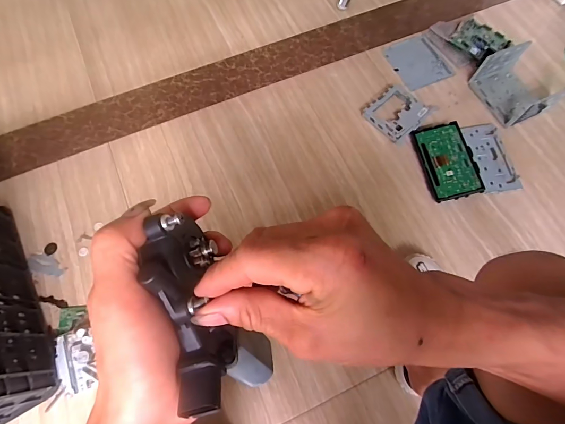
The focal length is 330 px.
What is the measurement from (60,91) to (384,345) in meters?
1.129

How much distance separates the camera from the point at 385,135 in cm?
87.3

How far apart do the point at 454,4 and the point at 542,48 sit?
30.2 cm

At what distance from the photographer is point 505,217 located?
795 millimetres

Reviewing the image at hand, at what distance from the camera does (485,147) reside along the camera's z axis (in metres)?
0.840

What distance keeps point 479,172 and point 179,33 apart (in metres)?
0.934

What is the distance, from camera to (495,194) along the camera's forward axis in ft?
2.649

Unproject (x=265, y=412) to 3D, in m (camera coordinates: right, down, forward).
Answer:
(-0.033, 0.402, 0.668)

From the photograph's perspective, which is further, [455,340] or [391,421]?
[391,421]

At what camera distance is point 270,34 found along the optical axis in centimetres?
102.6

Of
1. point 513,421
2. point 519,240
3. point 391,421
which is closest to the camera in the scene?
point 513,421

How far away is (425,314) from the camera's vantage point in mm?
174

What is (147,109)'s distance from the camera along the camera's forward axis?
0.934 meters

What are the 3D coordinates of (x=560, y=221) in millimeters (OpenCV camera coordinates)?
(668, 23, 791)

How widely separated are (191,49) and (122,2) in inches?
11.99

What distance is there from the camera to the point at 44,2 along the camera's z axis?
107.1 cm

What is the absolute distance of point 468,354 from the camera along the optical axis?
0.175m

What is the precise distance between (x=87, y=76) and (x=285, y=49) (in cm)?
59.0

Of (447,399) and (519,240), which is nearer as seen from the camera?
(447,399)

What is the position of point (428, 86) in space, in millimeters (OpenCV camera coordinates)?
(414, -354, 935)

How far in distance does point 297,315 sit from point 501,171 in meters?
0.856

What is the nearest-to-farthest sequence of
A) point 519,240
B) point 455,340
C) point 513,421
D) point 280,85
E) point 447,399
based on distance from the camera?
point 455,340 → point 513,421 → point 447,399 → point 519,240 → point 280,85
